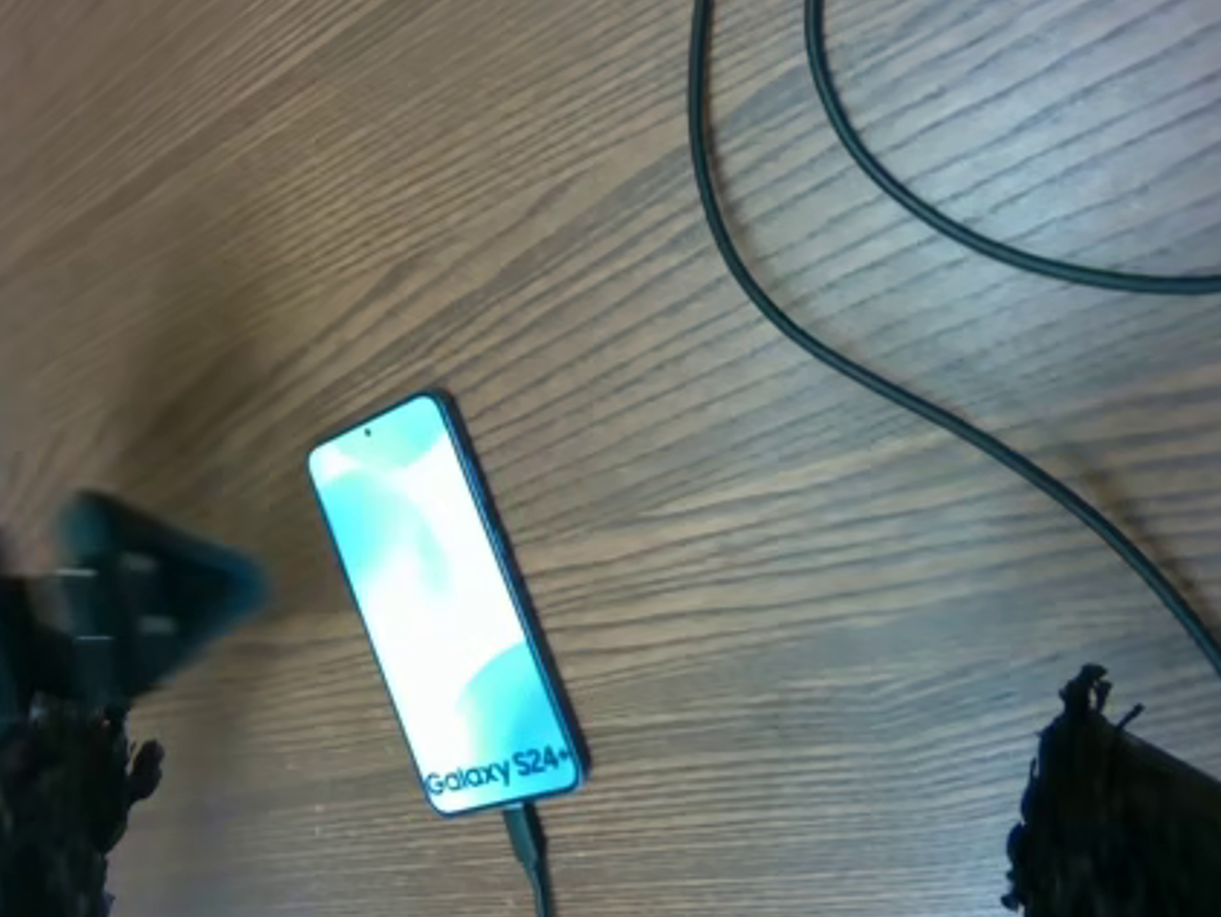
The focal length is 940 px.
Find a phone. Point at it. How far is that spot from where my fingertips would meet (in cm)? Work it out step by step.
Where the fingertips would meet: at (582, 757), depth ≈ 9.5 cm
Phone: at (473, 689), depth ≈ 36.2 cm
Ahead = object depth − fingertip depth = 36.2 − 9.5 = 26.7 cm
Right of the fingertips ≈ -4.3 cm
Down from the fingertips ≈ 7.2 cm
Total distance = √(ahead² + right² + down²) = √(26.7² + (-4.3)² + 7.2²) = 28.0 cm
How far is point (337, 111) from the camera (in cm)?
37.4
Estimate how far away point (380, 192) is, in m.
0.368
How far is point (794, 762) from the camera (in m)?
0.316
